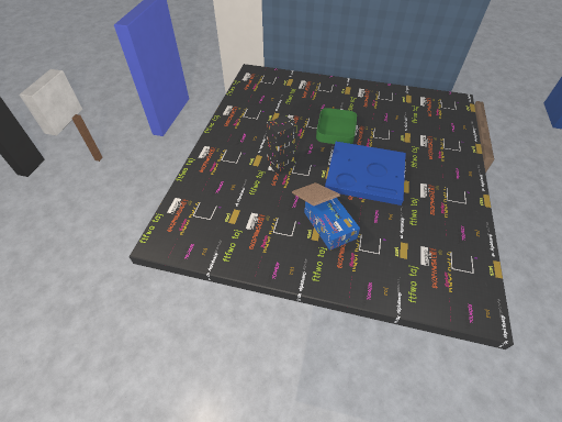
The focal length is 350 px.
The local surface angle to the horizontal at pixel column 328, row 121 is 2 deg.
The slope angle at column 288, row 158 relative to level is 90 deg.
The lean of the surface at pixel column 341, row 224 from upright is 90 deg.
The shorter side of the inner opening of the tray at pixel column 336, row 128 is 9.0 cm.
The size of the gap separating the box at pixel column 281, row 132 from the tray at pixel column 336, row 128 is 10.0 cm.
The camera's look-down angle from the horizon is 52 deg.
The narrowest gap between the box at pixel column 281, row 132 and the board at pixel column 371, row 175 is 7.9 cm.
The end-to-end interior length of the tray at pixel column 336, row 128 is 10.6 cm.
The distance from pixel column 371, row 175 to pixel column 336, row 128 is 19.2 cm.
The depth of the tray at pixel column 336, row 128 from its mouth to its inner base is 2.2 cm.
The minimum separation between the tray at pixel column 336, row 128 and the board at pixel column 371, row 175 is 0.9 cm.
